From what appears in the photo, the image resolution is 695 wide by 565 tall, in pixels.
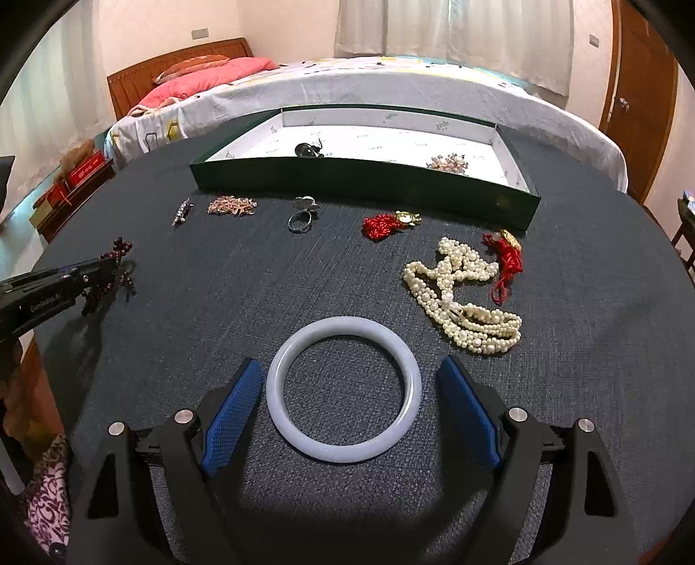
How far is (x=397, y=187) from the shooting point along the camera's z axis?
0.613 feet

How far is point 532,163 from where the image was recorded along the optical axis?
278 millimetres

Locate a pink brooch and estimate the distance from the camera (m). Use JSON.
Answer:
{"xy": [447, 163], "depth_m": 0.215}

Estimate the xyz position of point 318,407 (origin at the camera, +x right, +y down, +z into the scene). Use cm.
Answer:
(-1.4, 5.2, 10.9)

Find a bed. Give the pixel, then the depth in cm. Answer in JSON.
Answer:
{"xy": [348, 82], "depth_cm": 47.4}

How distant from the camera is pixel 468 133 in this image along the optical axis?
29.2 centimetres

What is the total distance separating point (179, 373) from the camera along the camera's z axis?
119 millimetres

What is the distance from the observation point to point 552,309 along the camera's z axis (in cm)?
13.2

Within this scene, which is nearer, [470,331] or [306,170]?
[470,331]

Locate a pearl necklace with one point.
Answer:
[447, 290]

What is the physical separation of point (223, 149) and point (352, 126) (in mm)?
183

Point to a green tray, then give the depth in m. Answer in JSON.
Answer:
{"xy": [364, 179], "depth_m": 0.190}

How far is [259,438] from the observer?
0.329 ft

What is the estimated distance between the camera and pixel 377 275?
0.155 metres

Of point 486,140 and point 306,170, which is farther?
point 486,140

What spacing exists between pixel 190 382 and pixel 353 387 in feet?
0.281

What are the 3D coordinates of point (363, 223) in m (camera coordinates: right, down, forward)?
(0.009, -0.046, 0.177)

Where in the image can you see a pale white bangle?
[343,392]

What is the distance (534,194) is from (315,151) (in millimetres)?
230

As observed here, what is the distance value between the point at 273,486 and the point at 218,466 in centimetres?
4.0

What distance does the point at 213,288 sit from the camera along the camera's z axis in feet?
0.511

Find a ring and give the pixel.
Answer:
(299, 221)
